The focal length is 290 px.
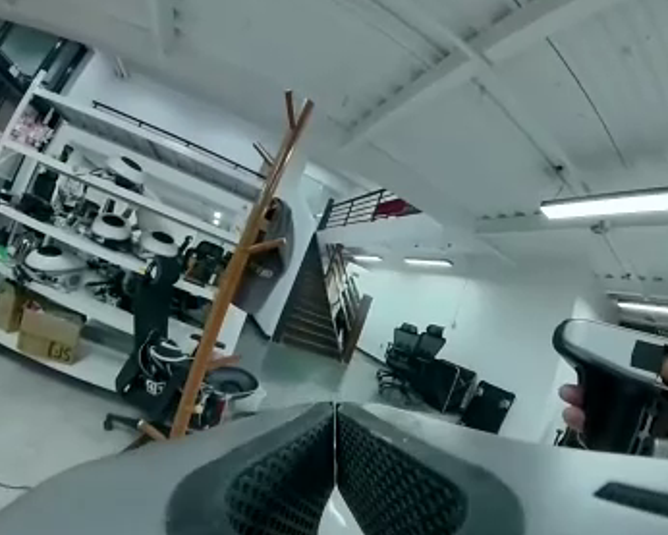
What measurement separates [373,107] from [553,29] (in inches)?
61.61

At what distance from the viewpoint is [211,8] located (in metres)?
1.63

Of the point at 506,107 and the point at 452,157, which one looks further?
the point at 452,157

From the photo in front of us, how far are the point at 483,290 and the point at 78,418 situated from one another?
520.5cm

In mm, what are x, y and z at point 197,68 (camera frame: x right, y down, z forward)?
(-1274, -1873, 2276)

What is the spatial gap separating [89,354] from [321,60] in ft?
9.57

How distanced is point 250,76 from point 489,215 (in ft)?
10.26

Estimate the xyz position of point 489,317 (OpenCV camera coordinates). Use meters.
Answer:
(2.446, 0.795, 4.269)

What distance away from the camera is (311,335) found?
518.3 cm

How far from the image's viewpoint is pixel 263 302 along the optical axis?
699 millimetres

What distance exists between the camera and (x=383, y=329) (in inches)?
239.82

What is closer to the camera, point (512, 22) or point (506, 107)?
point (512, 22)

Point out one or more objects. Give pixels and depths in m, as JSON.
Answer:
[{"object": "stand", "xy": [232, 279], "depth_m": 0.631}]

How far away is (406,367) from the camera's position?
14.243 ft

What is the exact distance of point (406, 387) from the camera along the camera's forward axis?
431.7 cm

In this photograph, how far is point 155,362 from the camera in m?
1.39

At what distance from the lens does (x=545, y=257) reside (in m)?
3.77

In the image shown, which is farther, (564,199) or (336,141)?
(336,141)
